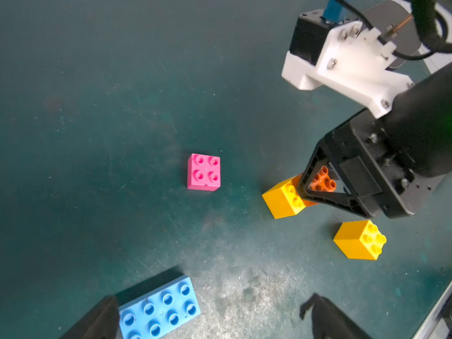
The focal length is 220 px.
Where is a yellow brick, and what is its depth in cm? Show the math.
Pixel: (359, 239)
Edge pixels: (345, 255), (375, 225)
Size in pixels = √((375 − 345)² + (255 − 225)²) = 42 px
True size ≈ 4.9 cm
Distance = focal length × true size / size in pixels = 220 × 4.9 / 42 = 25.7 cm
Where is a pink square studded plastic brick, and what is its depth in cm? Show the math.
Pixel: (203, 177)
Edge pixels: (203, 190), (204, 155)
Size in pixels = √((204 − 203)² + (190 − 155)²) = 35 px
True size ≈ 3.4 cm
Distance = focal length × true size / size in pixels = 220 × 3.4 / 35 = 21.4 cm
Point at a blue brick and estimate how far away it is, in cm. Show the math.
Pixel: (160, 311)
Edge pixels: (146, 294), (168, 332)
Size in pixels = √((168 − 146)² + (332 − 294)²) = 44 px
True size ≈ 3.4 cm
Distance = focal length × true size / size in pixels = 220 × 3.4 / 44 = 17.0 cm
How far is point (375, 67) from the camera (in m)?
0.149
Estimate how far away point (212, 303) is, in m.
0.213
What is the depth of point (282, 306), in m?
0.238
